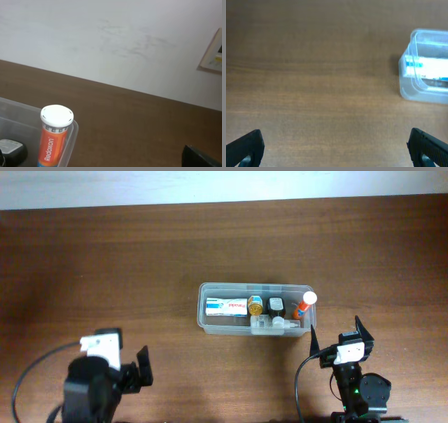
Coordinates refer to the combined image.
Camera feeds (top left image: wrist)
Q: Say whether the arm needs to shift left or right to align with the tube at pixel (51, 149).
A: Left.
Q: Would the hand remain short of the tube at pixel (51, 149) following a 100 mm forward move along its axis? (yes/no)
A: No.
